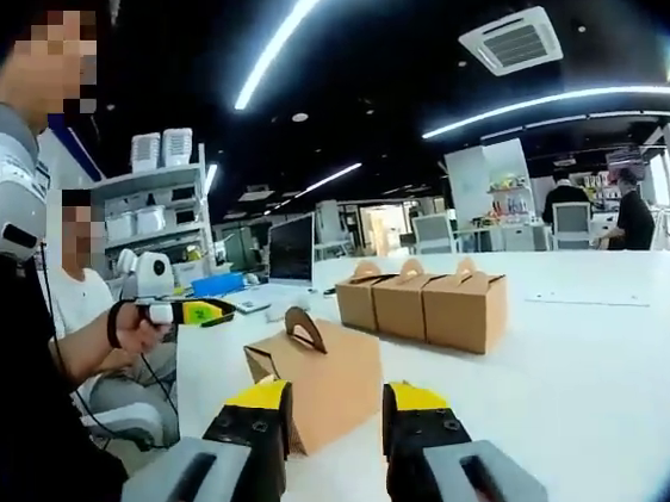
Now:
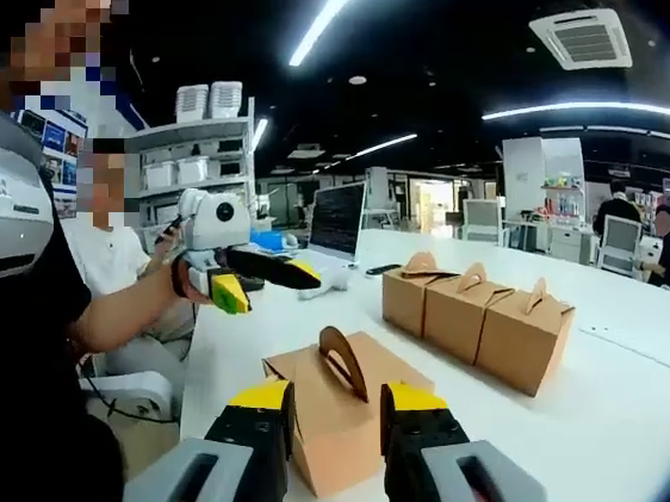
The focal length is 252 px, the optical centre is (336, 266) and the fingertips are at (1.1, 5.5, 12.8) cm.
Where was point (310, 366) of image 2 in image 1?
[282, 342]
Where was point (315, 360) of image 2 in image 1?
[285, 338]
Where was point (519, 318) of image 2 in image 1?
[451, 291]
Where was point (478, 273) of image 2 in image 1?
[415, 268]
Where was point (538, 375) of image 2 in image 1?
[481, 334]
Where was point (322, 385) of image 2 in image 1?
[294, 351]
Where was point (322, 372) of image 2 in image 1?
[292, 344]
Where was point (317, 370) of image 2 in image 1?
[288, 343]
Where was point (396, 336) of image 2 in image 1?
[356, 331]
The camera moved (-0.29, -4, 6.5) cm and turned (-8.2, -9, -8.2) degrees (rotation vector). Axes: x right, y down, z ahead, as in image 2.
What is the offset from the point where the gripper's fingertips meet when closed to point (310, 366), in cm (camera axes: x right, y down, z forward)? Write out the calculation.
Same point in image 1: (282, 342)
Lens distortion: small
Corrected for the turn = (282, 342) rotated by (8.2, 9, 8.2) degrees = (316, 298)
Parallax in y = 298 − 366 = -68 px
Pixels from centre = 298 − 266 = 32 px
Depth = (focal length × move down − pixels from centre × move ahead) ÷ parallax = (252 × (-4) − 32 × 6.5) ÷ (-68) = (-1008 − 208) ÷ (-68) = -1216 ÷ (-68) = 17.9 cm
Right of the camera ≈ -2.0 cm
Down from the camera ≈ 7.5 cm
From the fingertips = (right, down, depth) − fingertips = (-2.0, 7.5, 17.9) − (1.1, 5.5, 12.8) = (-3.1, 2.0, 5.1) cm
Would the fingertips close on that exact spot? no
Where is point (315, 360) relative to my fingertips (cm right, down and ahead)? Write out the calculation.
Same point in image 1: (285, 338)
Lens distortion: small
Corrected for the turn = (285, 338) rotated by (8.2, 9, 8.2) degrees = (319, 294)
Parallax in y = 294 − 360 = -66 px
Pixels from centre = 294 − 266 = 28 px
Depth = (focal length × move down − pixels from centre × move ahead) ÷ parallax = (252 × (-4) − 28 × 6.5) ÷ (-66) = (-1008 − 182) ÷ (-66) = -1190 ÷ (-66) = 18.0 cm
Right of the camera ≈ -1.6 cm
Down from the camera ≈ 7.1 cm
From the fingertips = (right, down, depth) − fingertips = (-1.6, 7.1, 18.0) − (1.1, 5.5, 12.8) = (-2.7, 1.6, 5.2) cm
Would the fingertips close on that exact spot? no
